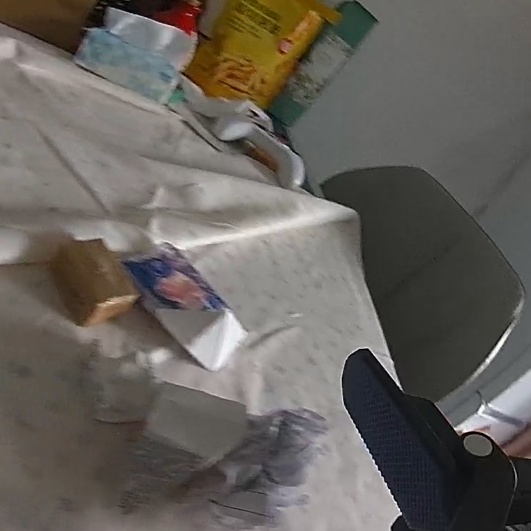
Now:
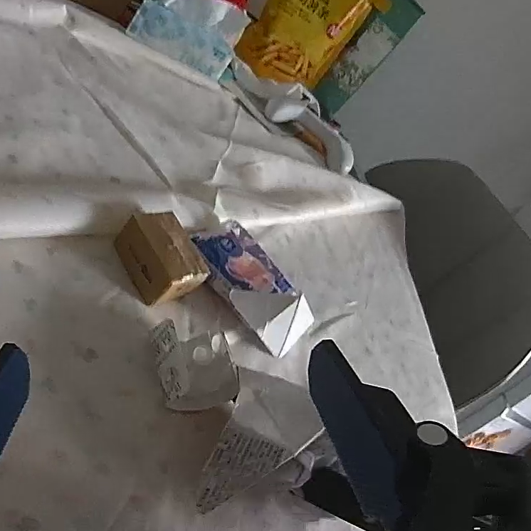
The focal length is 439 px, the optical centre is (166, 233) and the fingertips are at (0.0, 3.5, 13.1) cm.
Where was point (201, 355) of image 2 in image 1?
[129, 371]
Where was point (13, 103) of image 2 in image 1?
out of view
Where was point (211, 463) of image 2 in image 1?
[132, 468]
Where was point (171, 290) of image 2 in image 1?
[101, 312]
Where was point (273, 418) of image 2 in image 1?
[189, 428]
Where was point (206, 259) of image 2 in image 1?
[136, 281]
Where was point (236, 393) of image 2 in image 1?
[156, 406]
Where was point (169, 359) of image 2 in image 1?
[96, 374]
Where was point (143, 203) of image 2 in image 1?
[76, 231]
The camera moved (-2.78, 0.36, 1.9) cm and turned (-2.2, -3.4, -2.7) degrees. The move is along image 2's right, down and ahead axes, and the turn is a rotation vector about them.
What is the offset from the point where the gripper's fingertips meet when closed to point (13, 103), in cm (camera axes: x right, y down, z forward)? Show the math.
Match in image 1: out of view, so can't triangulate
Depth ≈ 29.8 cm
Right of the camera ≈ -11.2 cm
Down from the camera ≈ -9.5 cm
Offset = (right, down, depth) - fingertips = (-11.2, -9.5, 29.8) - (0.0, 3.5, 13.1) = (-11.2, -13.0, 16.7) cm
Is that point where the fingertips would close? no
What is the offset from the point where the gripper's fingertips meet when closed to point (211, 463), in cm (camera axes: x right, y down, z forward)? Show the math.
Match in image 1: (132, 468)
Lens distortion: too large to triangulate
Depth ≈ 17.9 cm
Right of the camera ≈ 2.1 cm
Down from the camera ≈ 10.4 cm
Offset = (right, down, depth) - fingertips = (2.1, 10.4, 17.9) - (0.0, 3.5, 13.1) = (2.1, 6.9, 4.8) cm
Is that point where the fingertips would close? no
